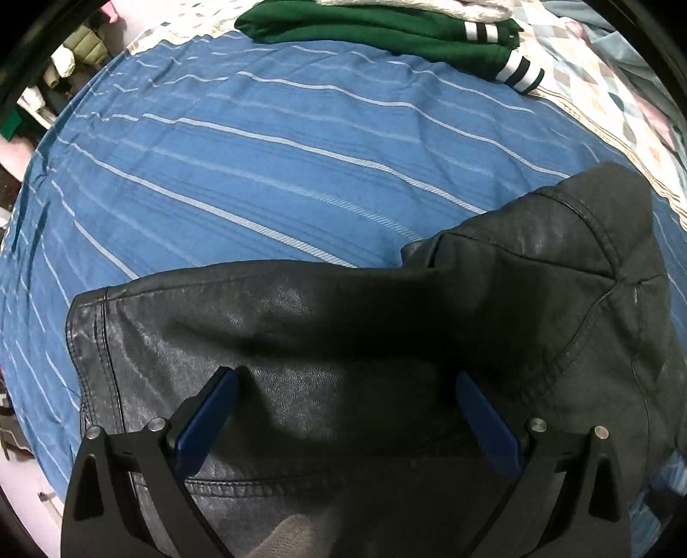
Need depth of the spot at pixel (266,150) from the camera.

0.157 metres

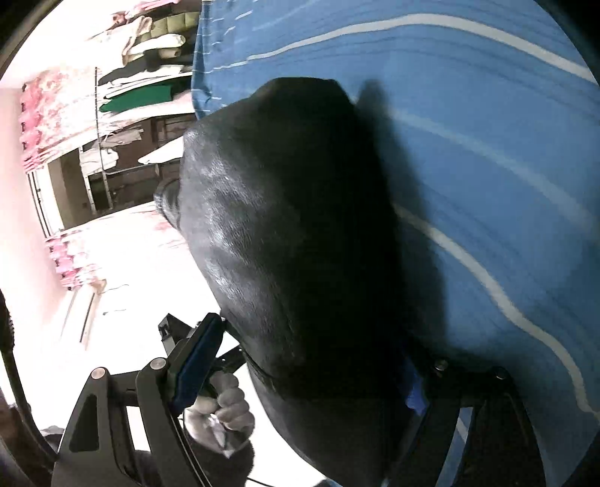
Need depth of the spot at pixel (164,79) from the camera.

1.026 metres

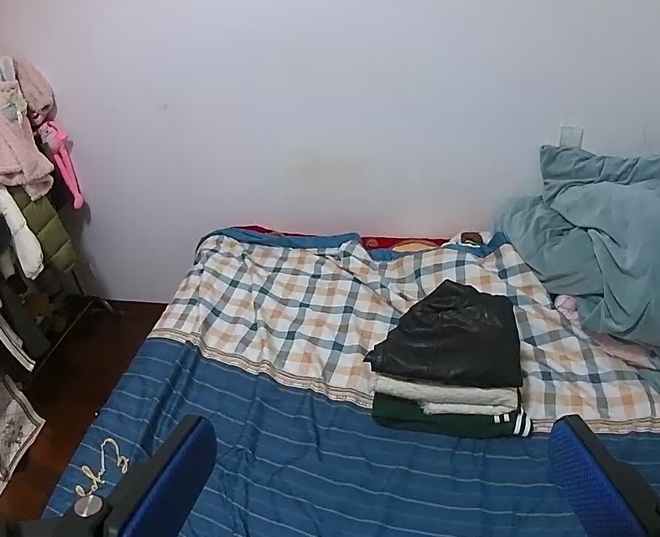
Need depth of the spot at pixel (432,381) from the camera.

0.822 metres

